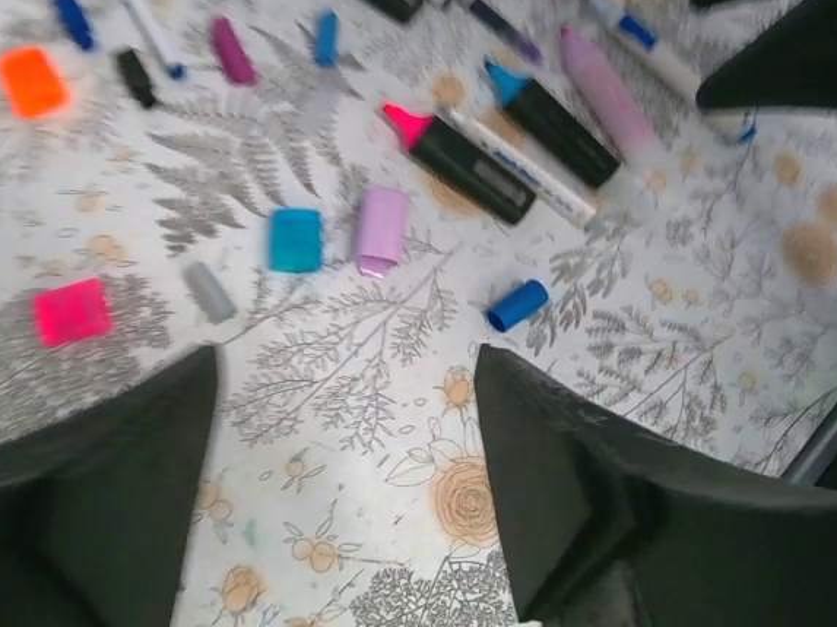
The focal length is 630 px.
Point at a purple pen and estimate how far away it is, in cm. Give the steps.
Position in the image: (585, 63)
Edge pixels: (561, 28), (658, 173)
Size in pixels = √((658 − 561)² + (173 − 28)²) = 174 px
True size ≈ 10.8 cm
Distance = focal length × true size / size in pixels = 630 × 10.8 / 174 = 39.1 cm
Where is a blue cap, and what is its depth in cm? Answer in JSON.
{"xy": [73, 19], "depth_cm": 33.3}
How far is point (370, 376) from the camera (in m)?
0.32
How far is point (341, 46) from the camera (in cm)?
36.6
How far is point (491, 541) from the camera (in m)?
0.30
